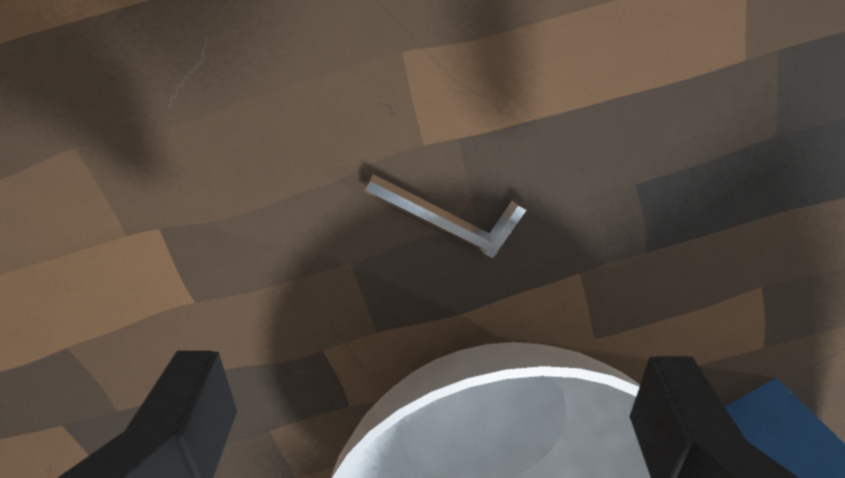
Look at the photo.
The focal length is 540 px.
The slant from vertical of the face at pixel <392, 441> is 52 deg.
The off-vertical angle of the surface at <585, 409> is 52 deg.
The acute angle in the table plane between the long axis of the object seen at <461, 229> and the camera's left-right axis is 31 deg.
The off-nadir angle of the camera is 27 deg.
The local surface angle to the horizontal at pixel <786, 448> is 90 deg.
